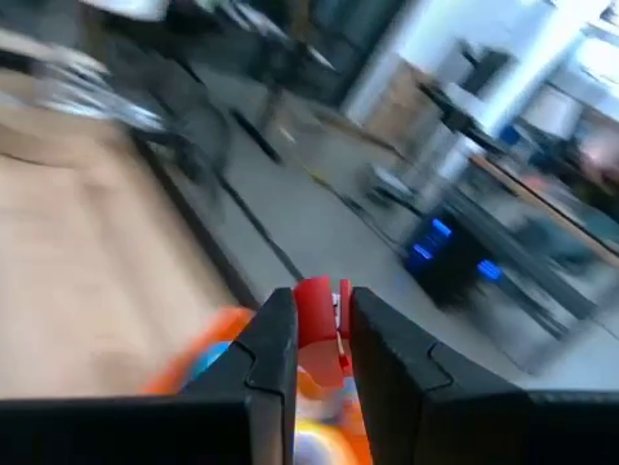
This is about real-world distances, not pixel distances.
(1) Please determine how far apart the point at (486, 20) and the point at (320, 337) are. Round it. Tell me briefly.
Solution: I get 4.5 m.
(2) Which is the far one, the point at (486, 20) or the point at (335, 328)? Tell me briefly.
Solution: The point at (486, 20), it's more distant.
(3) Out of the point at (320, 337) and the point at (568, 191), which is closer in? Tell me briefly.
Solution: The point at (320, 337) is nearer.
(4) what depth is the point at (551, 31) at
Round it. Tell me briefly.
Solution: It's roughly 3.5 m from the lens.
(5) Is the point at (353, 256) out past 2 m from the camera? Write 1 for yes and 0 for no.
Solution: 1
(6) Find the distance between the point at (335, 328) and the point at (568, 191). Round it. Tell me briefly.
Solution: That's roughly 3.2 m.
